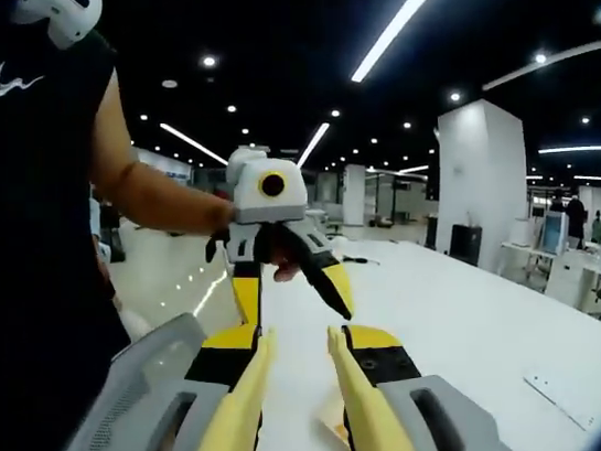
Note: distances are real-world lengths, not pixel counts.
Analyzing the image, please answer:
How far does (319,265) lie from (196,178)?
22.177 ft

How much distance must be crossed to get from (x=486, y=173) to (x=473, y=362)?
2696mm

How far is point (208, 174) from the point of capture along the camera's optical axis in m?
6.109

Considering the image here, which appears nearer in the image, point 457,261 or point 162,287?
point 457,261

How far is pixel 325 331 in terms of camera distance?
0.558 m

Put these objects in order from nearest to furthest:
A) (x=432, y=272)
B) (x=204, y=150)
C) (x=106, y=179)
(x=106, y=179) < (x=432, y=272) < (x=204, y=150)

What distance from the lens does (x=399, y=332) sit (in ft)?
1.753

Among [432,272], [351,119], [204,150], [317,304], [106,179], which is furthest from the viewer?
[204,150]

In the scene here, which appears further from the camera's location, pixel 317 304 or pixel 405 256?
pixel 405 256

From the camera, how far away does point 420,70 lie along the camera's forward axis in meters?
2.077

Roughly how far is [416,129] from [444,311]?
4.316 m

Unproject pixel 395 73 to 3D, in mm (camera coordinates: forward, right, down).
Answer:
(2291, 1181, -1907)

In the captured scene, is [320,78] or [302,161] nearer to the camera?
[320,78]

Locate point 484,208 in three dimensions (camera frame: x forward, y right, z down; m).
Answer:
(2.166, 2.215, -0.198)

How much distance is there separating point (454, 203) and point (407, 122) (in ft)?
6.202

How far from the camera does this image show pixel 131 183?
1.035ft

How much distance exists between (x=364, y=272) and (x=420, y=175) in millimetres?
5503

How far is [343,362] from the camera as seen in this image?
0.241ft

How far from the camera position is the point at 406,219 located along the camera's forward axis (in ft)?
18.892

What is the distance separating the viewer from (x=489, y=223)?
2108 millimetres

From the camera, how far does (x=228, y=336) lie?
0.091m

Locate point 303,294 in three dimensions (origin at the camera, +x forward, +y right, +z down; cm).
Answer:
(79.6, 1.1, 24.4)

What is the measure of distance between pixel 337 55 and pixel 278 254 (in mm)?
2779
